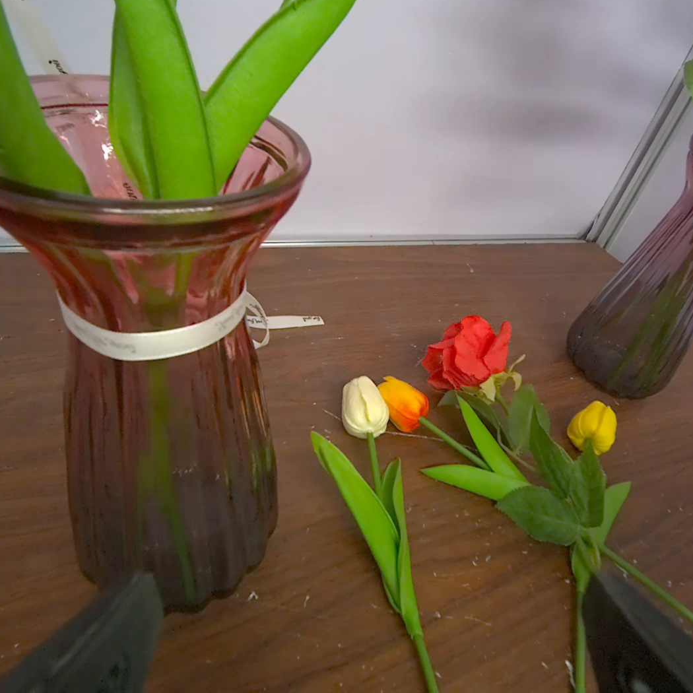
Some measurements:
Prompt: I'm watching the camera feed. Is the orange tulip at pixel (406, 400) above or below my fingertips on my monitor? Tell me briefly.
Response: In the shot, the orange tulip at pixel (406, 400) is above the fingertips.

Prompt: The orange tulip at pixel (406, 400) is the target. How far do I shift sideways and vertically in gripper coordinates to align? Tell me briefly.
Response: Go 32 mm to the right and 114 mm down.

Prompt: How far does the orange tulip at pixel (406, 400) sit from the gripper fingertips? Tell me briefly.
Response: It's 252 mm.

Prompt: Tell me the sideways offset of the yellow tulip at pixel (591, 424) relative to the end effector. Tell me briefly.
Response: Best guess: 189 mm to the right.

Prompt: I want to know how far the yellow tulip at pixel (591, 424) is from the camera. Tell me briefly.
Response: I'd estimate 371 mm.

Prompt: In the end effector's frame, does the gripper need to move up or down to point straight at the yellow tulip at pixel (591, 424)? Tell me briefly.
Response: Move the gripper down.

